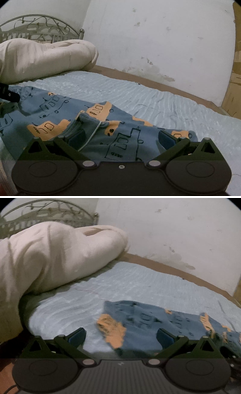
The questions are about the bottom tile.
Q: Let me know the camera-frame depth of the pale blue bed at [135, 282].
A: About 395 mm.
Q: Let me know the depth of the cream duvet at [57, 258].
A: About 217 mm.
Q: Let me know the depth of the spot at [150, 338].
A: About 148 mm.
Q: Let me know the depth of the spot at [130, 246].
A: About 1408 mm.
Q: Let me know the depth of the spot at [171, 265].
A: About 1287 mm.
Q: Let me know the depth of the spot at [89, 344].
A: About 137 mm.
